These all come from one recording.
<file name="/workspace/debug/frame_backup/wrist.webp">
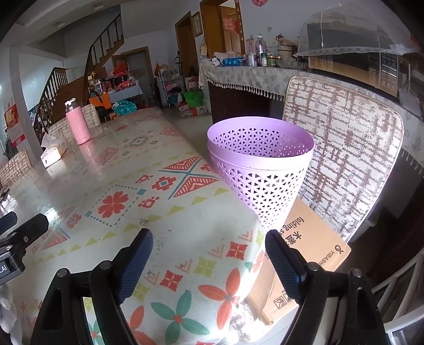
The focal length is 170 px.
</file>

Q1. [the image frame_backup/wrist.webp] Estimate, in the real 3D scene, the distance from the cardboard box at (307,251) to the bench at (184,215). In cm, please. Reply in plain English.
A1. The distance is about 35.1 cm.

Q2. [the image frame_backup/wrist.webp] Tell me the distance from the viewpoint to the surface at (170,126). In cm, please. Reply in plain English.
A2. Looks like 45.1 cm.

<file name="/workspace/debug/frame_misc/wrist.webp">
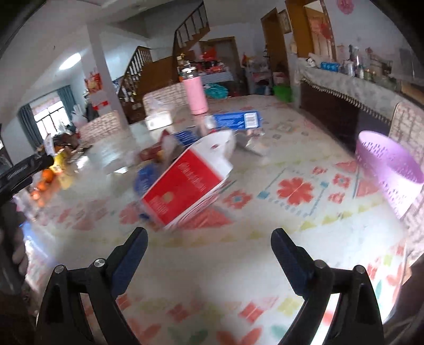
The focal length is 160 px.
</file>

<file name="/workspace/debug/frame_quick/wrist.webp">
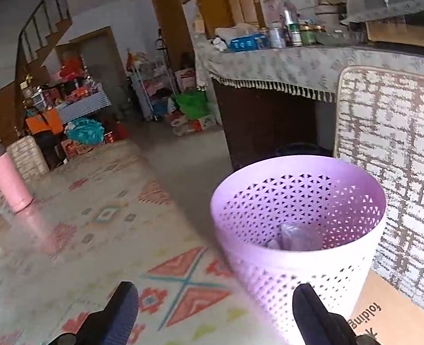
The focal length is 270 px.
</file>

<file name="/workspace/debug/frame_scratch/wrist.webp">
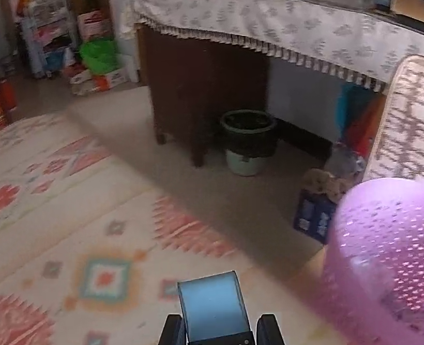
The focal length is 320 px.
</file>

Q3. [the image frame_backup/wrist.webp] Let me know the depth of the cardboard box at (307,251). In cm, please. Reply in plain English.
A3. About 34.6 cm from the camera.

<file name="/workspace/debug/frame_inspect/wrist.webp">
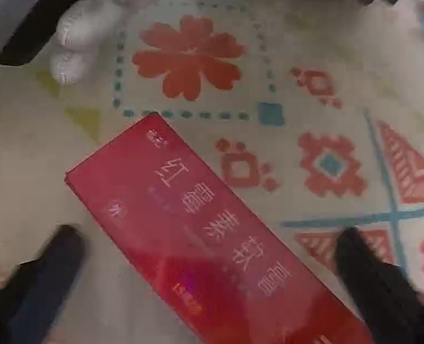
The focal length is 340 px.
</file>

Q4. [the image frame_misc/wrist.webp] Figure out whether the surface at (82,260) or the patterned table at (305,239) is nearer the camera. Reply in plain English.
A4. The patterned table at (305,239) is closer to the camera.

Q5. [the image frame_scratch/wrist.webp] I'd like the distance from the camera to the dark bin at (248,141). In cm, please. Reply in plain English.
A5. About 142.8 cm from the camera.

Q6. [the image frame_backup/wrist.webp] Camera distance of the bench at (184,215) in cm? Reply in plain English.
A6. It's about 19.2 cm away.

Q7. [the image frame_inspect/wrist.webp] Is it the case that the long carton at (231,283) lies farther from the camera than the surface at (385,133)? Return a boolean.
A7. False

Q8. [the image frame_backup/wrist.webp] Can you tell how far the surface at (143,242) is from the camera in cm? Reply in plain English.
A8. Somewhere near 9.0 cm.

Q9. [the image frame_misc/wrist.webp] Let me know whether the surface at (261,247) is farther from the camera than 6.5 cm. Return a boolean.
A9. True

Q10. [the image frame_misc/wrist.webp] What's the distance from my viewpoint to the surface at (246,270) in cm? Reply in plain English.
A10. The surface at (246,270) sits about 13.8 cm away.

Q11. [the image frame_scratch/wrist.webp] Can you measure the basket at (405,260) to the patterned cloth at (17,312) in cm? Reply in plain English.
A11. roughly 44.3 cm

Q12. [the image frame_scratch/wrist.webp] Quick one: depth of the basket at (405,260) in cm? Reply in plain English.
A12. I'd say 34.9 cm.

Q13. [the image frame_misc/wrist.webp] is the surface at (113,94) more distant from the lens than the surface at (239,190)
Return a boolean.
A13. True

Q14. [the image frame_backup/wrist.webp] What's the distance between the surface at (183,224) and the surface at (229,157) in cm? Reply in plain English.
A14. They're about 12.3 cm apart.

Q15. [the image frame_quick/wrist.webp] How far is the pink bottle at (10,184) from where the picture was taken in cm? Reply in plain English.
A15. That's 51.9 cm.

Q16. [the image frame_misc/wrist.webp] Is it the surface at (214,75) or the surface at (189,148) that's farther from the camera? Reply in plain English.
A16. The surface at (214,75), it's more distant.

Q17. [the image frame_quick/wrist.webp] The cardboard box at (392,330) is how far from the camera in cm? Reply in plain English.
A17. It's about 32.4 cm away.

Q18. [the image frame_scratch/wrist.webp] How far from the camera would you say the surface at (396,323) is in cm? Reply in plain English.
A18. About 17.0 cm from the camera.

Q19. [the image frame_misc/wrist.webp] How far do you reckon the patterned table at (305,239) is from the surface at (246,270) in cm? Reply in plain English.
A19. Around 7.1 cm.

